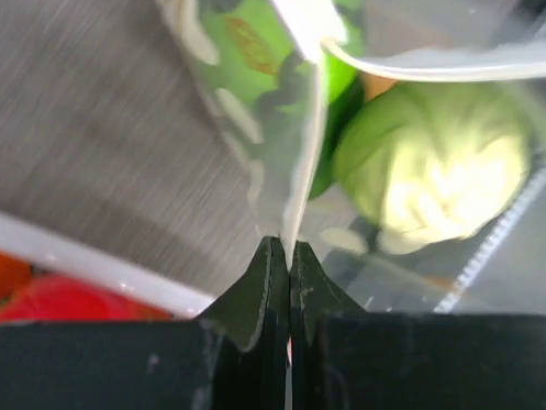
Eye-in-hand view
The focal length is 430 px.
Which is further into the scene, pixel (400, 309) or pixel (286, 324)?
Answer:
pixel (400, 309)
distance from pixel (65, 134) to pixel (491, 134), in millimetres? Digits only.
Answer:
274
depth of pixel (413, 301)
In millimetres, please. Digits only.
Answer:
446
How far into the scene is pixel (491, 134), counting from the camera, in millimetres? Digits only.
Answer:
195
How far does pixel (15, 109) lie from the point of view of this shot, in millimetres? Digits only.
Answer:
297
